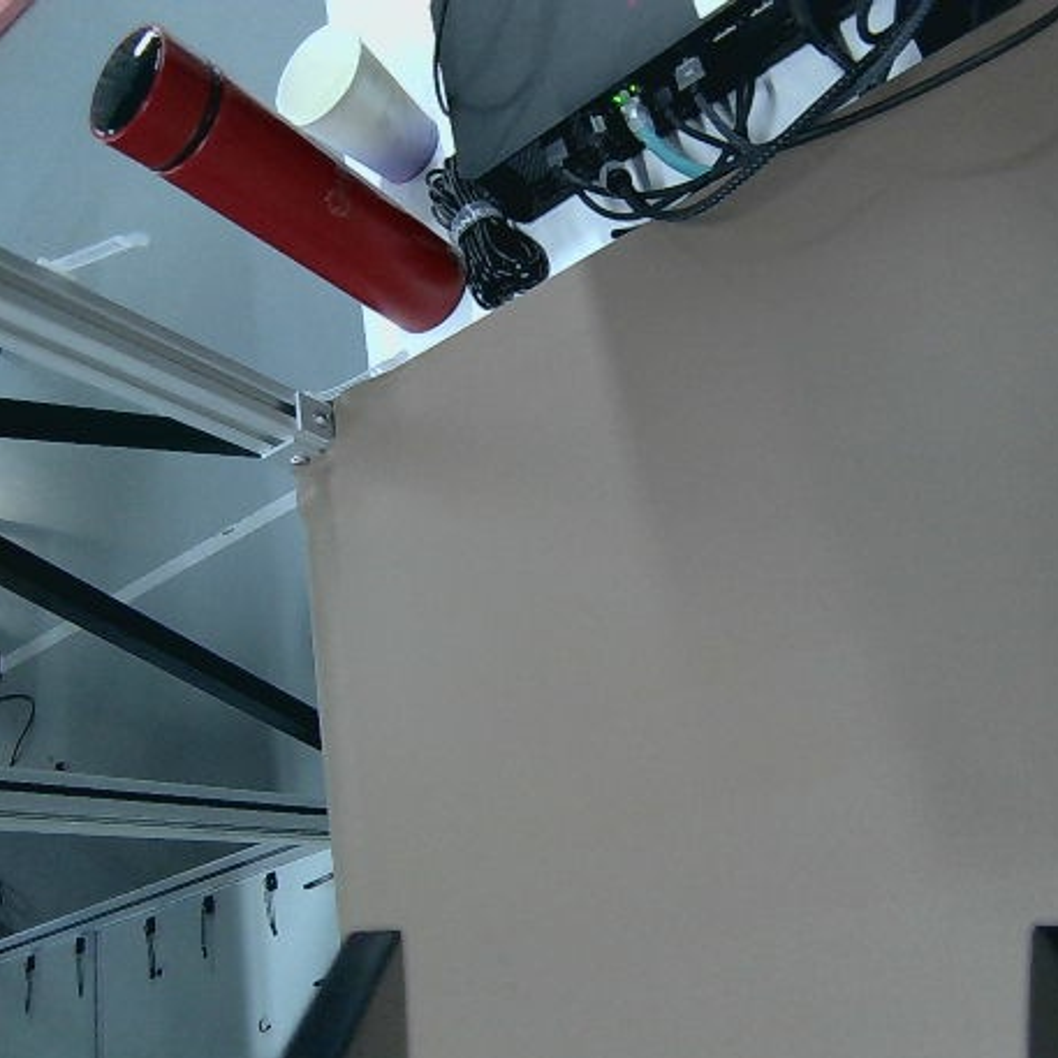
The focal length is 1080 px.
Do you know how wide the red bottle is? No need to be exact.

0.06 m.

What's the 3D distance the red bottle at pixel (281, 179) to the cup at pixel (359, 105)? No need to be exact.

0.13 m.

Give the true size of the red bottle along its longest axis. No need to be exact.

0.23 m.

